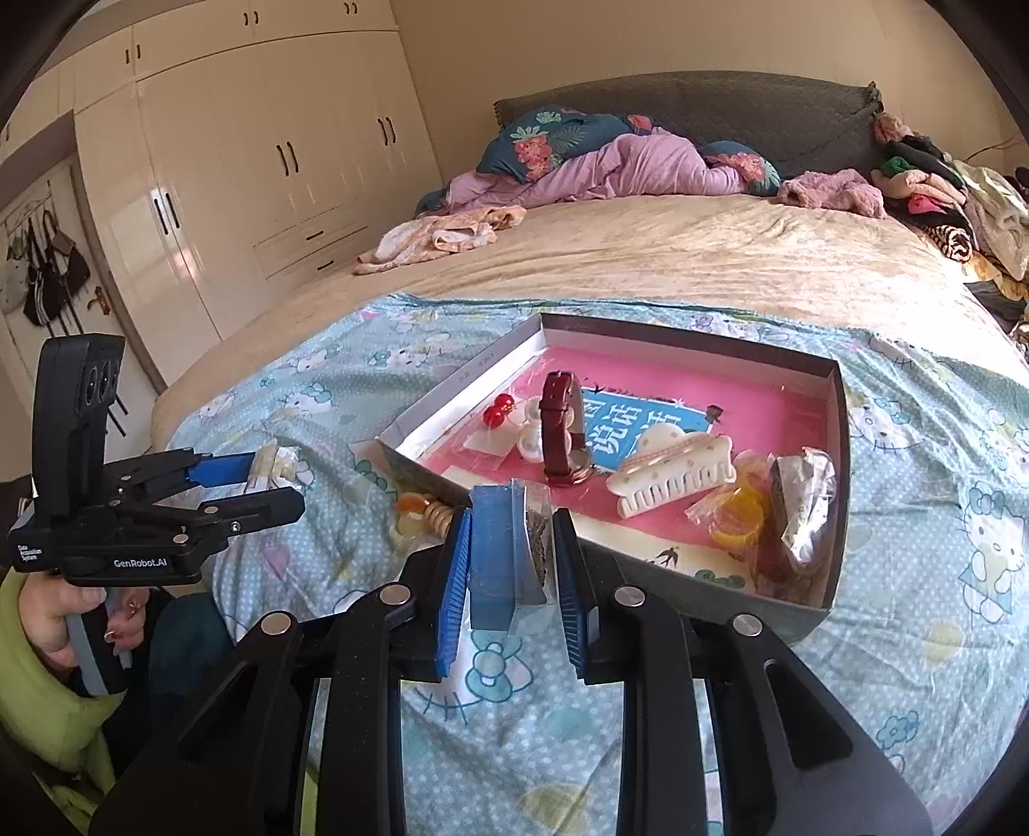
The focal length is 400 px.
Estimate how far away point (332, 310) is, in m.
0.794
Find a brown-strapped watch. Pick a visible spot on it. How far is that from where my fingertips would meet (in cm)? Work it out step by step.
Where the fingertips would meet: pixel (514, 531), depth ≈ 12.9 cm
Brown-strapped watch: pixel (566, 465), depth ≈ 23.3 cm
Forward = object depth - fingertip depth = 23.3 - 12.9 = 10.4 cm
Right of the fingertips ≈ 3.2 cm
Down from the fingertips ≈ -1.1 cm
Total distance = √(forward² + right² + down²) = √(10.4² + 3.2² + (-1.1)²) = 10.9 cm
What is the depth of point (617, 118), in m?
1.281
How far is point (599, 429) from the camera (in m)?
0.288
